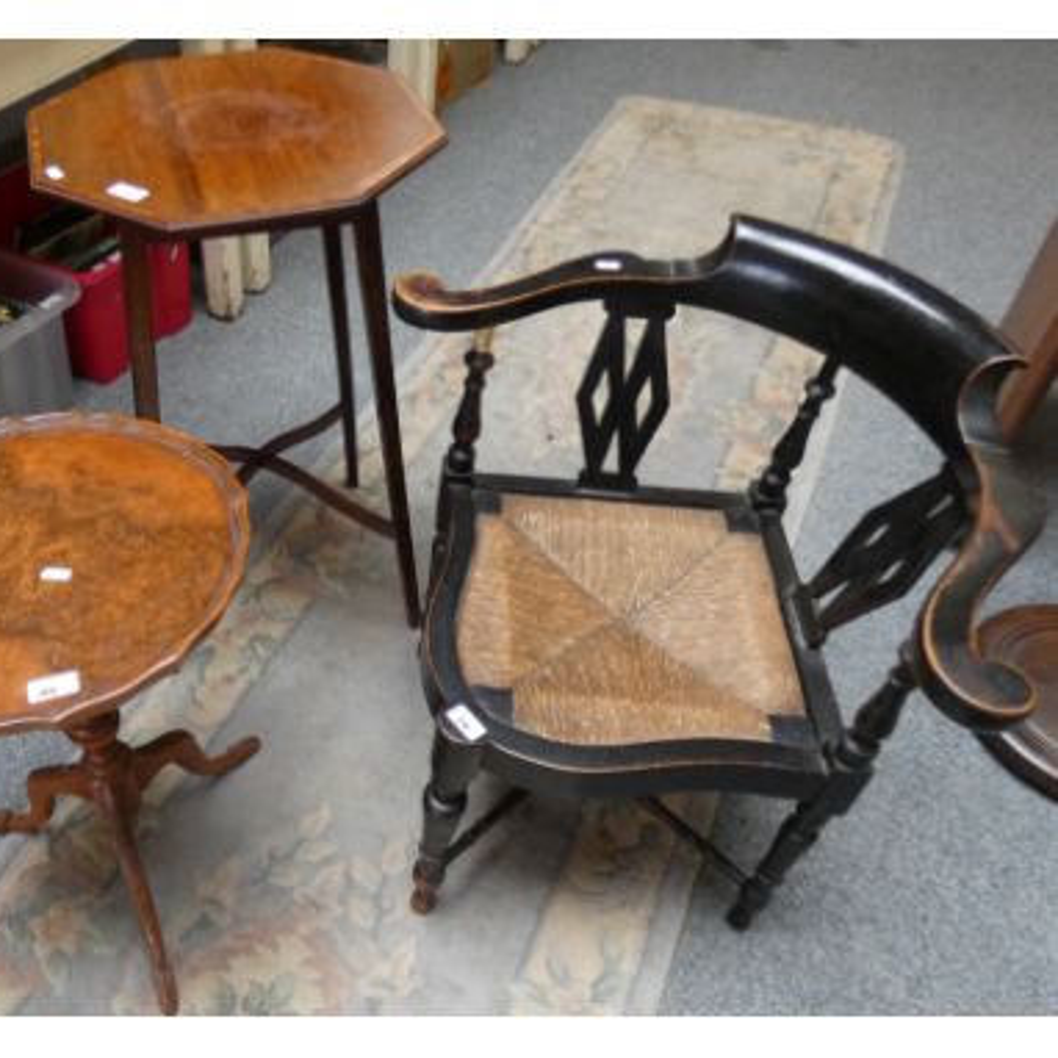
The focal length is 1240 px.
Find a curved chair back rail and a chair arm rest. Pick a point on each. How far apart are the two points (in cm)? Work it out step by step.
Curved chair back rail: at (876, 350), depth ≈ 137.6 cm
Chair arm rest: at (979, 571), depth ≈ 114.1 cm
Difference across the image ≈ 23.9 cm
Depth difference = 137.6 - 114.1 = 23.5 cm
Distance = √(difference across the image² + depth difference²) = √(23.9² + 23.5²) = 33.5 cm
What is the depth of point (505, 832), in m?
1.75
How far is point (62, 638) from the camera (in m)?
1.23
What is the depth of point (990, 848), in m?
1.76
